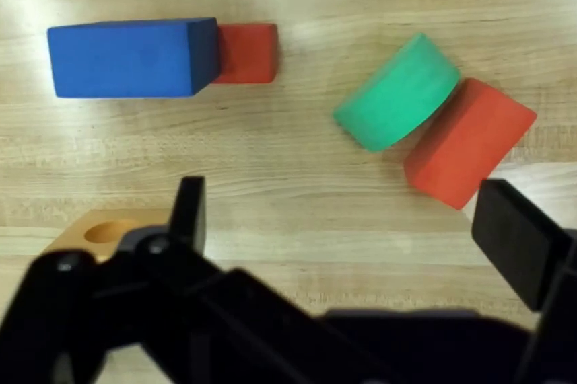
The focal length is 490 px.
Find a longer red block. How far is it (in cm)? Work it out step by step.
Position in the image: (248, 54)
Endpoints: (246, 23), (246, 83)
Apparent size = 83 − 23 = 60 px
Physical size ≈ 3.7 cm
Depth = focal length × physical size / apparent size = 490 × 3.7 / 60 = 30.2 cm
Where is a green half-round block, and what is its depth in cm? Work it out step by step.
Position in the image: (398, 91)
Endpoints: (355, 139), (444, 55)
Apparent size = √((444 − 355)² + (139 − 55)²) = 122 px
Physical size ≈ 7.7 cm
Depth = focal length × physical size / apparent size = 490 × 7.7 / 122 = 30.9 cm
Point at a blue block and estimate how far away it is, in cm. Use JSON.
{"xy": [122, 61], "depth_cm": 24.5}
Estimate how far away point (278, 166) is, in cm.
36.7
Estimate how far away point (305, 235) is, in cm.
37.8
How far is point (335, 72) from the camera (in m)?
0.343
